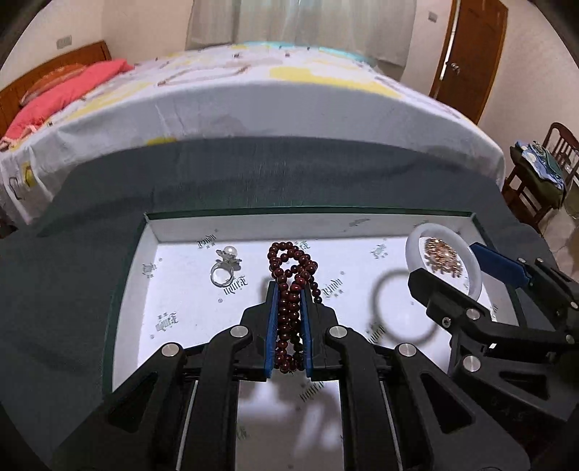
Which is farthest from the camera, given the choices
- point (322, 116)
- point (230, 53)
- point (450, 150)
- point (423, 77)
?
point (423, 77)

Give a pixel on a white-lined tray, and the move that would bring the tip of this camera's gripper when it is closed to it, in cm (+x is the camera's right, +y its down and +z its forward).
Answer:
(152, 232), offset (-11.7, -3.6, 3.3)

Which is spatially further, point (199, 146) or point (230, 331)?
point (199, 146)

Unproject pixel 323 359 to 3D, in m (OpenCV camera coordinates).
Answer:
(0.011, 0.040, 0.063)

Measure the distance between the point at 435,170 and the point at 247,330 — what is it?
409 millimetres

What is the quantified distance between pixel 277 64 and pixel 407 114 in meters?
0.373

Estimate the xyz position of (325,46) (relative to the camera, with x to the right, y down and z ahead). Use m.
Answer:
(0.259, -1.353, 1.174)

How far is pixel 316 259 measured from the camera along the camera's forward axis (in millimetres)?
179

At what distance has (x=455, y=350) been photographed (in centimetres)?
6.3

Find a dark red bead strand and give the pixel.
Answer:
(289, 279)

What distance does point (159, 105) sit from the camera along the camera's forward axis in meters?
0.301

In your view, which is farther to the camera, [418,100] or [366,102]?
[418,100]

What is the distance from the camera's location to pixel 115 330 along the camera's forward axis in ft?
0.324

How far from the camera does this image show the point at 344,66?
0.596 metres

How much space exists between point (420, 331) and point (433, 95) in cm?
225.1

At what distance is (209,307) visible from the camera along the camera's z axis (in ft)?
0.481

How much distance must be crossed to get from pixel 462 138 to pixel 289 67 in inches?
17.26

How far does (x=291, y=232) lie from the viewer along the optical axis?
0.182 m

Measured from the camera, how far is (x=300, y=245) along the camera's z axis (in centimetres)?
18.6
